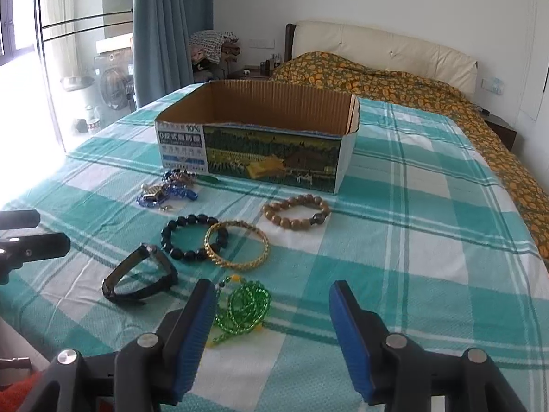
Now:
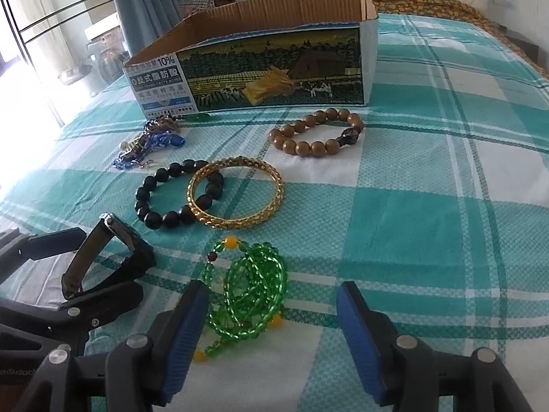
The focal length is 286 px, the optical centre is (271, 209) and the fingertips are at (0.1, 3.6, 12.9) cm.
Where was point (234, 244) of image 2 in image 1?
[237, 279]
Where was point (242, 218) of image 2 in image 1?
[241, 264]
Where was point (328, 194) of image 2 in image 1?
[297, 257]
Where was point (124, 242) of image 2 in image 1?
[162, 266]
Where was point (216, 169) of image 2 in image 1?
[223, 226]
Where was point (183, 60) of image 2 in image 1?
[207, 133]
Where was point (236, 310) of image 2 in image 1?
[235, 318]
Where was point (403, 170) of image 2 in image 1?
[350, 247]
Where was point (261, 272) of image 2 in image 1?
[253, 297]
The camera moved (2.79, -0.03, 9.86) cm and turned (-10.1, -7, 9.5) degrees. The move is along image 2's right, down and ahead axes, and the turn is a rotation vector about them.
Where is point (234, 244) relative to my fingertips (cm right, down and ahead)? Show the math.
In image 1: (237, 279)
Lens distortion: small
Without the rotation = (237, 279) rotated by (10.1, 7, -9.5) degrees = (280, 229)
Disparity in x = 280 − 234 = 46 px
Pixels from centre = 280 − 271 = 9 px
Depth = (focal length × move right − pixels from centre × move ahead) / disparity = (286 × 2.79 − 9 × 9.86) / 46 = (797.94 − 88.74) / 46 = 709.2 / 46 = 15.4 cm
Right of the camera = (x − centre x) × depth / focal length = (234 − 271) × 15.4 / 286 = -2.0 cm
Down from the camera = (y − centre y) × depth / focal length = (244 − 209) × 15.4 / 286 = 1.9 cm
From the fingertips = (right, down, depth) − fingertips = (-2.0, 1.9, 15.4) − (0.1, 3.6, 12.9) = (-2.1, -1.7, 2.5) cm
Between the fingers? no
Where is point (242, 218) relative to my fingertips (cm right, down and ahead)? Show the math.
In image 1: (241, 264)
Lens distortion: small
Without the rotation = (241, 264) rotated by (10.1, 7, -9.5) degrees = (281, 214)
Disparity in x = 281 − 242 = 39 px
Pixels from centre = 281 − 271 = 10 px
Depth = (focal length × move right − pixels from centre × move ahead) / disparity = (286 × 2.79 − 10 × 9.86) / 39 = (797.94 − 98.6) / 39 = 699.34 / 39 = 17.9 cm
Right of the camera = (x − centre x) × depth / focal length = (242 − 271) × 17.9 / 286 = -1.8 cm
Down from the camera = (y − centre y) × depth / focal length = (218 − 209) × 17.9 / 286 = 0.6 cm
From the fingertips = (right, down, depth) − fingertips = (-1.8, 0.6, 17.9) − (0.1, 3.6, 12.9) = (-1.9, -3.0, 5.0) cm
Between the fingers? no
